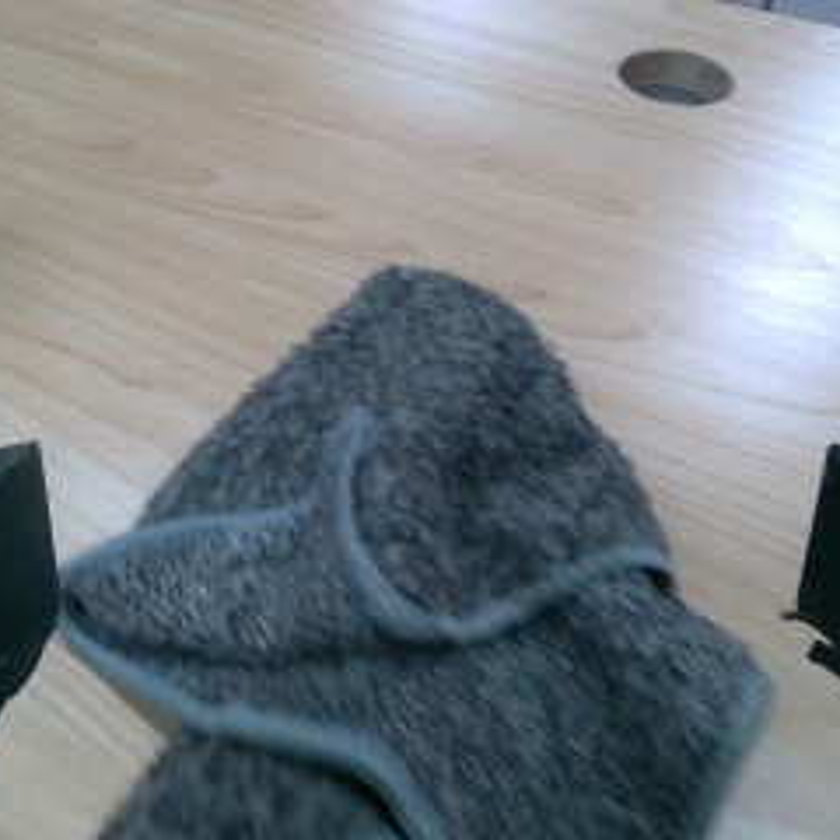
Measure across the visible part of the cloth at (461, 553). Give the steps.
Real size ~ 13.1 cm
Endpoints: (82, 553), (670, 553)
Size in pixels = 670 - 82 = 588 px
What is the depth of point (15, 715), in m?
0.169
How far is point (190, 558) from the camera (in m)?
0.160
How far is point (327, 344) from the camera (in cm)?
19.5
